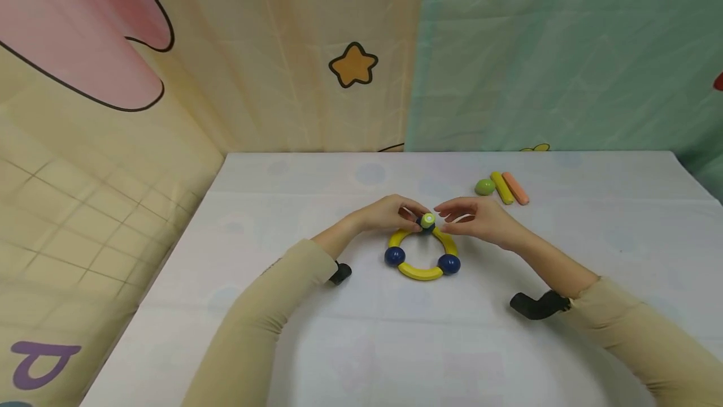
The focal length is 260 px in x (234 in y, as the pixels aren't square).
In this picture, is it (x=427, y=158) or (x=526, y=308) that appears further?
(x=427, y=158)

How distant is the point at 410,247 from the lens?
0.46m

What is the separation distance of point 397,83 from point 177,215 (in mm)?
528

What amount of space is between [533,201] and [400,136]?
1.008 ft

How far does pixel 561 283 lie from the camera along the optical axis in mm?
308

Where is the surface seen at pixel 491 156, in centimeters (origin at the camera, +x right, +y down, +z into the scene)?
(29.3, -12.2, 60.1)

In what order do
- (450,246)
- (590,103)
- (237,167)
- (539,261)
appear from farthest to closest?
1. (237,167)
2. (590,103)
3. (450,246)
4. (539,261)

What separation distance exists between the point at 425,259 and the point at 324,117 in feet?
1.24

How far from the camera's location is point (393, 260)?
1.418ft

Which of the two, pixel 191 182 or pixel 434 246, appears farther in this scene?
pixel 191 182

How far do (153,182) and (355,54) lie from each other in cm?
44.9

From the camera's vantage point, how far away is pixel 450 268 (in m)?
0.42

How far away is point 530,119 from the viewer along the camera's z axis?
0.54 meters

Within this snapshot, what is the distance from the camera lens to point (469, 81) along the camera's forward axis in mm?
466

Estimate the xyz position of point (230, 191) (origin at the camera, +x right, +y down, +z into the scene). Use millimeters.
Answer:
(-292, -31, 574)

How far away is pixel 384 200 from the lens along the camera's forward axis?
42.7 cm

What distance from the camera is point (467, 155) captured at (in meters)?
0.61

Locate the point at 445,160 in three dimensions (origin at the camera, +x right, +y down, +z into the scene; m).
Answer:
(0.186, -0.109, 0.596)

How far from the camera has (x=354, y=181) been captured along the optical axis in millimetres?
570

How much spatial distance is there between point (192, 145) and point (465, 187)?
22.68 inches

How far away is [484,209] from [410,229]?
0.412 ft

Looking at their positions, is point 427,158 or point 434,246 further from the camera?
point 427,158

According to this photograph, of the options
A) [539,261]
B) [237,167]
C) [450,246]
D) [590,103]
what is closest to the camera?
[539,261]
